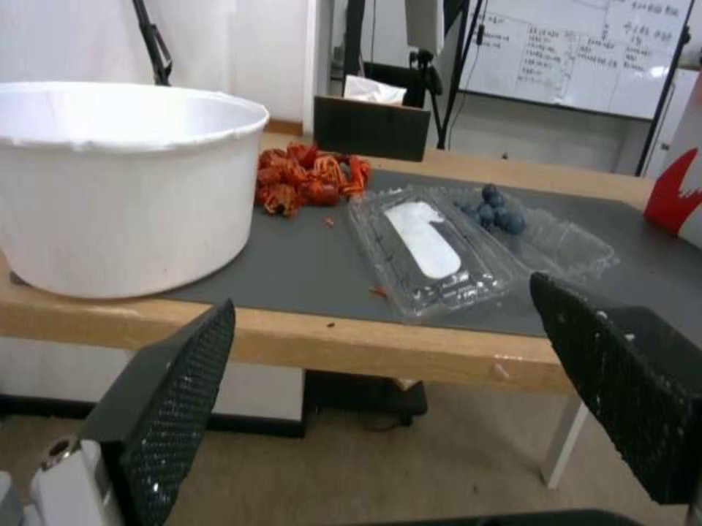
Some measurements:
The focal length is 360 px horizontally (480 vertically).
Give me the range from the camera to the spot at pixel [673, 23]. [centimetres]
244.7

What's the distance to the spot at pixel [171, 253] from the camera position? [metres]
0.253

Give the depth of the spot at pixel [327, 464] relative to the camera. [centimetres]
111.0

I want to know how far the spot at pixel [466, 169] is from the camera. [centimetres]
72.3

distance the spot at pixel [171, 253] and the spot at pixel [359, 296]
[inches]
5.7

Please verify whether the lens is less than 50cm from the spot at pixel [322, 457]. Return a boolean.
false

